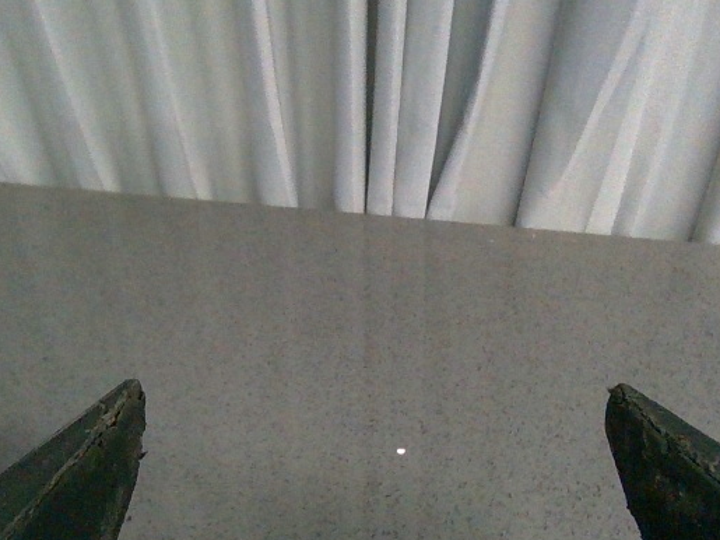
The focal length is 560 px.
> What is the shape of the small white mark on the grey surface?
The small white mark is roughly oval.
> What's the depth to the bare table near (344, 325)? Reply in plain English.
About 0.500 m from the camera.
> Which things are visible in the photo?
The photo shows a speckled grey surface, pale curtains, a small white spot and two dark gripper fingers.
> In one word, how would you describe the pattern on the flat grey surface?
Speckled
> Camera-to-point at (678, 242) range? Reply in plain English.
Maybe 0.630 m.
